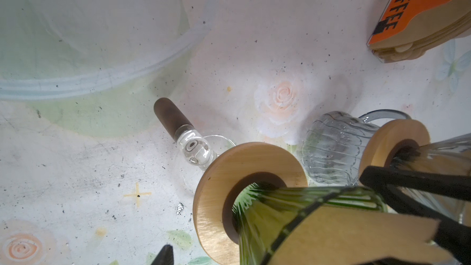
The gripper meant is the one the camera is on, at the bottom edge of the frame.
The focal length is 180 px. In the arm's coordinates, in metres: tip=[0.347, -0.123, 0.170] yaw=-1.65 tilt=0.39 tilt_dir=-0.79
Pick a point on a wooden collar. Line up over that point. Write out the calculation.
Wooden collar: pixel (212, 199)
Spot straight below the gripper: (197, 219)
Error right in the image ≈ 0.011 m
Error up in the image ≈ 0.014 m
Image right, in the arm's axes = (cos(yaw), sin(yaw)) = (cos(-1.65), sin(-1.65)) = (-0.079, -0.997)
Image up, in the arm's axes = (-sin(yaw), cos(yaw)) = (0.997, -0.079)
Move = error right · image right + error up · image up = 0.011 · (-0.079, -0.997) + 0.014 · (0.997, -0.079) = (0.013, -0.012) m
Goal = tip + move = (0.347, -0.123) + (0.013, -0.012) = (0.360, -0.135) m
Length of the move = √(0.013² + (-0.012)²) = 0.018 m
Lined up to begin with (within 0.02 m)? 0.018 < 0.02, so yes
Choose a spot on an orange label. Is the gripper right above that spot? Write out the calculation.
Orange label: pixel (399, 20)
Spot straight below the gripper: (197, 219)
Error right in the image ≈ 0.320 m
Error up in the image ≈ 0.201 m
Image right, in the arm's axes = (cos(yaw), sin(yaw)) = (cos(-1.65), sin(-1.65)) = (-0.079, -0.997)
Image up, in the arm's axes = (-sin(yaw), cos(yaw)) = (0.997, -0.079)
Move = error right · image right + error up · image up = 0.320 · (-0.079, -0.997) + 0.201 · (0.997, -0.079) = (0.175, -0.335) m
Goal = tip + move = (0.347, -0.123) + (0.175, -0.335) = (0.522, -0.458) m
Length of the move = √(0.175² + (-0.335)²) = 0.378 m
Lined up (within 0.02 m)? 0.378 ≥ 0.02, so no
